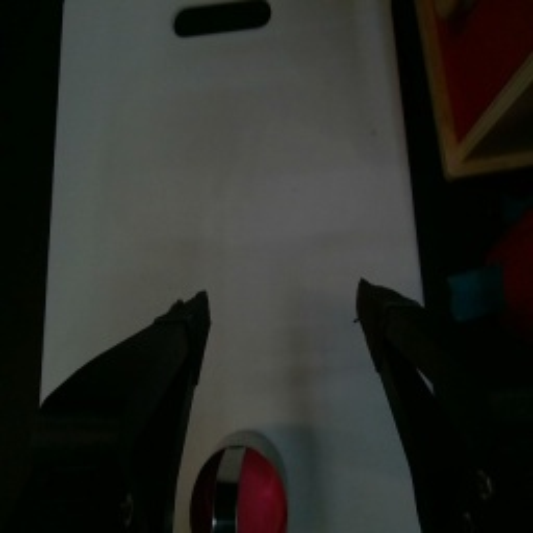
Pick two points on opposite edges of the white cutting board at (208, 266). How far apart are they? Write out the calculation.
Physical span ≈ 25.2 cm
Opposite edges: (51, 266), (417, 266)
Span in pixels = 417 - 51 = 366 px
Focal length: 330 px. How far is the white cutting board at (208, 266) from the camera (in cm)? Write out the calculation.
Depth = focal length · physical span / span in pixels = 330 · 25.2 / 366 = 22.7 cm
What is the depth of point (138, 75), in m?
0.245
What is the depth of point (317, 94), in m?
0.233
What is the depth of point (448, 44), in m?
0.217
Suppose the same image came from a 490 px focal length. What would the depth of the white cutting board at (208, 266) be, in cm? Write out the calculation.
Depth = focal length · physical span / span in pixels = 490 · 25.2 / 366 = 33.7 cm
